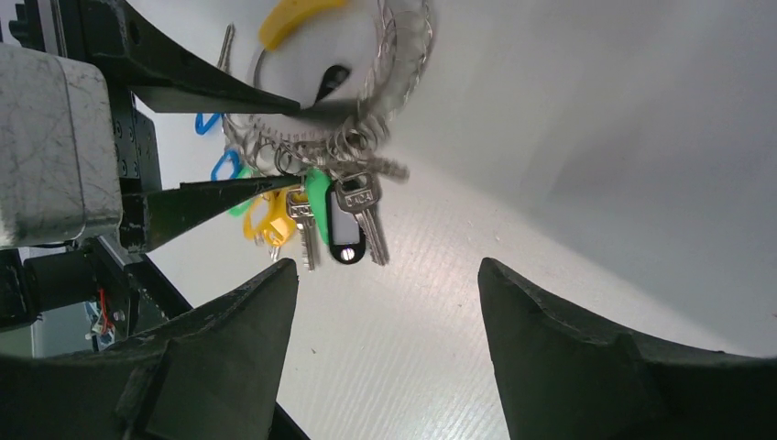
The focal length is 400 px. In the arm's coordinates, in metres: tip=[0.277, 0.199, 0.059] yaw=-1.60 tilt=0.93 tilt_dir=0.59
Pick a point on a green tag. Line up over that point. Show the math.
Green tag: pixel (316, 179)
Spot straight below the gripper: (456, 239)
Offset right in the image ≈ -0.086 m
Offset up in the image ≈ 0.026 m
Image right, in the arm's axes = (cos(yaw), sin(yaw)) = (cos(-1.60), sin(-1.60)) = (-0.029, -1.000)
Image up, in the arm's axes = (-sin(yaw), cos(yaw)) = (1.000, -0.029)
Move = offset right × image right + offset up × image up = -0.086 × (-0.029, -1.000) + 0.026 × (1.000, -0.029) = (0.028, 0.085) m
New position = tip + move = (0.277, 0.199) + (0.028, 0.085) = (0.305, 0.284) m
Distance to move = √(0.028² + 0.085²) = 0.089 m
Lined up before the move (within 0.02 m)? 0.089 ≥ 0.02, so no
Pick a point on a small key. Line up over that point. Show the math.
Small key: pixel (357, 201)
Spot straight below the gripper: (456, 239)
Offset right in the image ≈ -0.058 m
Offset up in the image ≈ 0.014 m
Image right, in the arm's axes = (cos(yaw), sin(yaw)) = (cos(-1.60), sin(-1.60)) = (-0.029, -1.000)
Image up, in the arm's axes = (-sin(yaw), cos(yaw)) = (1.000, -0.029)
Move = offset right × image right + offset up × image up = -0.058 × (-0.029, -1.000) + 0.014 × (1.000, -0.029) = (0.016, 0.058) m
New position = tip + move = (0.277, 0.199) + (0.016, 0.058) = (0.293, 0.257) m
Distance to move = √(0.016² + 0.058²) = 0.060 m
Lined up before the move (within 0.02 m)? 0.060 ≥ 0.02, so no
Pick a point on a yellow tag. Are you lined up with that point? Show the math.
Yellow tag: pixel (273, 31)
Spot straight below the gripper: (456, 239)
Offset right in the image ≈ -0.130 m
Offset up in the image ≈ 0.115 m
Image right, in the arm's axes = (cos(yaw), sin(yaw)) = (cos(-1.60), sin(-1.60)) = (-0.029, -1.000)
Image up, in the arm's axes = (-sin(yaw), cos(yaw)) = (1.000, -0.029)
Move = offset right × image right + offset up × image up = -0.130 × (-0.029, -1.000) + 0.115 × (1.000, -0.029) = (0.119, 0.127) m
New position = tip + move = (0.277, 0.199) + (0.119, 0.127) = (0.396, 0.326) m
Distance to move = √(0.119² + 0.127²) = 0.174 m
Lined up (within 0.02 m)? 0.174 ≥ 0.02, so no
